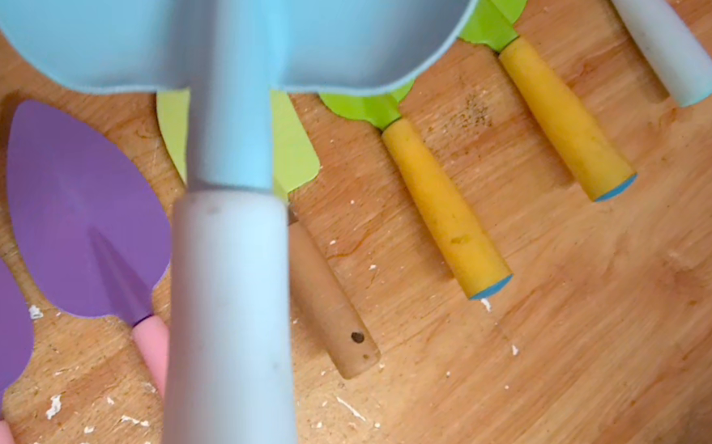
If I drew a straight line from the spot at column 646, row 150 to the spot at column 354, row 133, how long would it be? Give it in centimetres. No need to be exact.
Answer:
21
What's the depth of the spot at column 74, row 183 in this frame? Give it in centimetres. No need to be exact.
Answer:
25
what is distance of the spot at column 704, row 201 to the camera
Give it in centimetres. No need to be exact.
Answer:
44
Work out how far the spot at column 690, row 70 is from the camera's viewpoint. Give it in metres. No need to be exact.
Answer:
0.42
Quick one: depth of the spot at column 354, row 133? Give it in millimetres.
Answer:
335
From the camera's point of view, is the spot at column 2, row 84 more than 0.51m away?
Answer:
no
